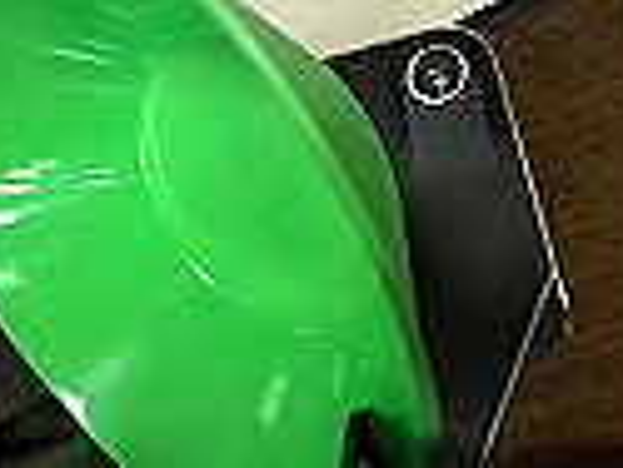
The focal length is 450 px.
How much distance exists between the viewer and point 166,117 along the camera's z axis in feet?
0.59

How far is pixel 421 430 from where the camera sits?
0.10 m

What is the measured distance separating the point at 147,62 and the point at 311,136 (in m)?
0.11

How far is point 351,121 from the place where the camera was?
123mm

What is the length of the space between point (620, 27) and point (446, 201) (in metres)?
0.41

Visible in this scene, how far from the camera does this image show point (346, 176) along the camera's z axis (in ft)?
0.32

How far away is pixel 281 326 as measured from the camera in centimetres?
19.1

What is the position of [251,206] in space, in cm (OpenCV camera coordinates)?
(-2.3, -1.1, 17.8)

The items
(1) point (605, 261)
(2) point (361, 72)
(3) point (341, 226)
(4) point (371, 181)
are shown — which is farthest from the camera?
(1) point (605, 261)

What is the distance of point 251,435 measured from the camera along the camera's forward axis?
7.23 inches

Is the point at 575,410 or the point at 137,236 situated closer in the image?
the point at 137,236

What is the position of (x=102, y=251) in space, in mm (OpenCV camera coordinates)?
(-91, 8, 197)

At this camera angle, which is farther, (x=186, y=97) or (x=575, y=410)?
(x=575, y=410)

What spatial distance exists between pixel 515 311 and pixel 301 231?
0.952 ft

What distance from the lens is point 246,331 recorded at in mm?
196

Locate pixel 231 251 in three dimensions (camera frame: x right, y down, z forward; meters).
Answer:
(-0.034, 0.007, 0.191)

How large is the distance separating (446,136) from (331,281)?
306mm

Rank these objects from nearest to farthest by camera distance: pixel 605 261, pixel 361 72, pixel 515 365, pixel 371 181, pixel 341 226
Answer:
pixel 371 181 → pixel 341 226 → pixel 515 365 → pixel 361 72 → pixel 605 261

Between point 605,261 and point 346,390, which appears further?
point 605,261

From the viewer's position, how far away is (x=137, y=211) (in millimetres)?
200

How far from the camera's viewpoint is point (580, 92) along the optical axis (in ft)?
1.98

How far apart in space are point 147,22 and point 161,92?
0.03m

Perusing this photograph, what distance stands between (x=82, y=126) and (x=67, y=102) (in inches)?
0.43
